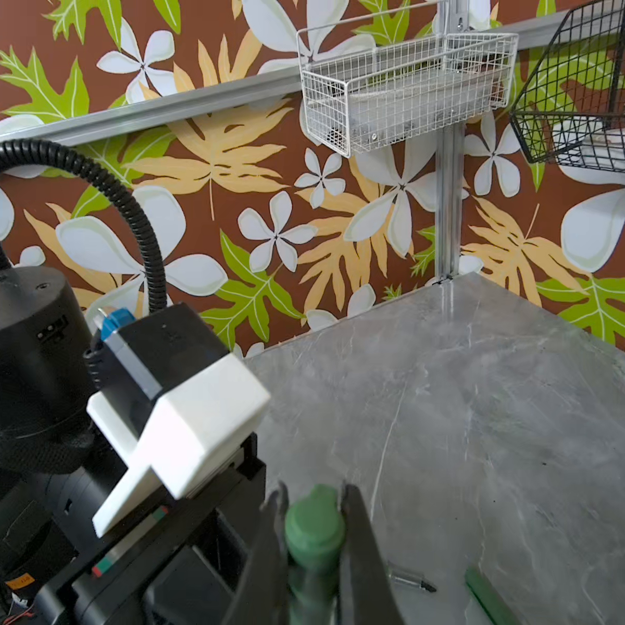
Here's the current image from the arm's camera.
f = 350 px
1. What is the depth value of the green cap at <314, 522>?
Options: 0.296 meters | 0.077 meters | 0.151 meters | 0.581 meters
0.077 meters
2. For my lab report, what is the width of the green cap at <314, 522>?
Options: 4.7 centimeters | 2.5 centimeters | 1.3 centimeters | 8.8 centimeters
1.3 centimeters
